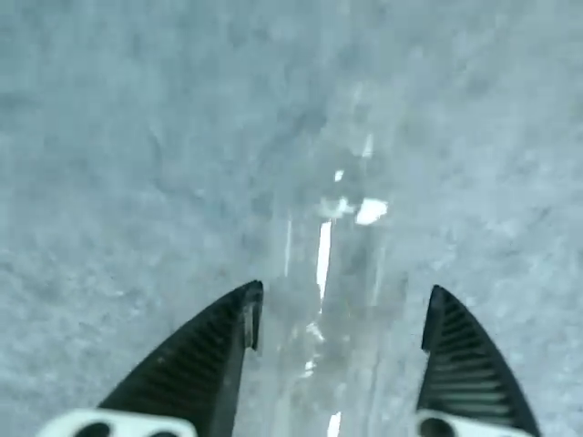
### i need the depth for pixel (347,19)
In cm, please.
11.1 centimeters

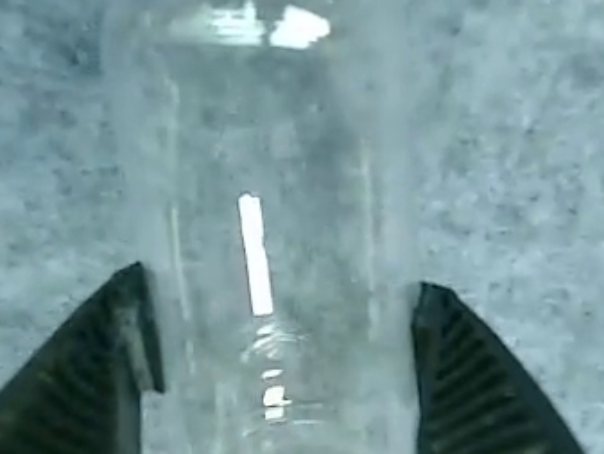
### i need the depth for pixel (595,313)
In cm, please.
14.3 centimeters

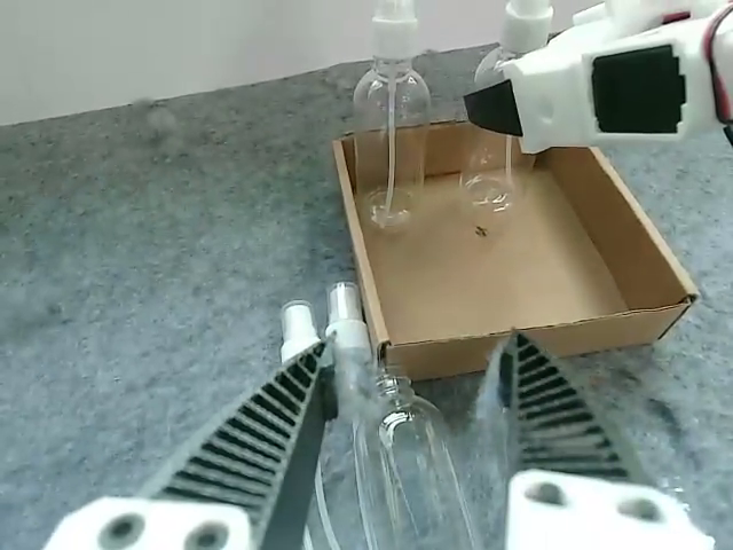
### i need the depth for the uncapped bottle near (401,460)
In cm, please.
23.5 centimeters

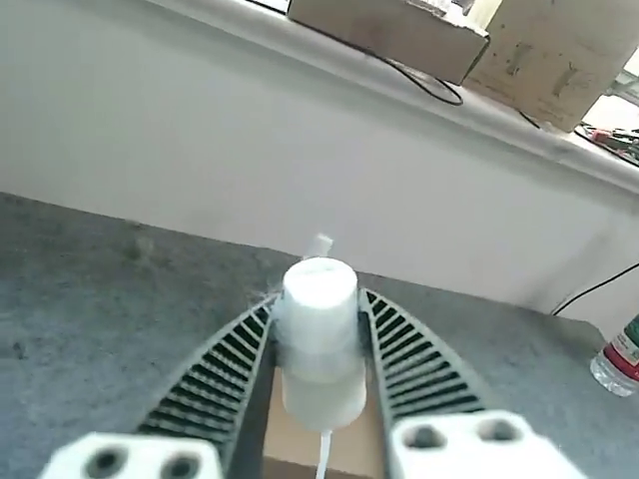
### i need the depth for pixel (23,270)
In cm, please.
40.4 centimeters

